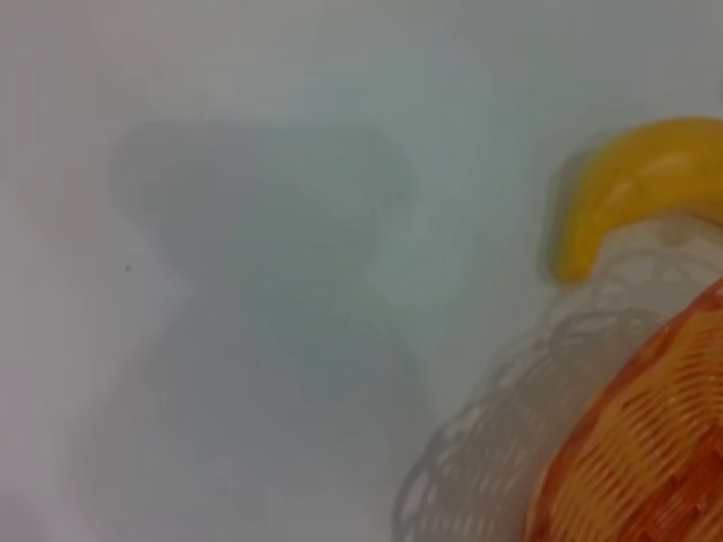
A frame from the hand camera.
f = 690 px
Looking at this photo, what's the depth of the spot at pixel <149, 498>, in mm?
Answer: 226 millimeters
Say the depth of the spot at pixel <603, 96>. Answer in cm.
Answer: 34.9 centimeters
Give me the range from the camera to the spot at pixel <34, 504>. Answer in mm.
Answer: 217 millimeters
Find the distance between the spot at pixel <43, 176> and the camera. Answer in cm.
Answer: 25.8 centimeters
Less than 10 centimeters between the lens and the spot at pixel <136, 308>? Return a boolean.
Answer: false
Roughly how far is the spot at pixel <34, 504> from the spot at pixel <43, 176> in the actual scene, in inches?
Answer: 4.6 inches
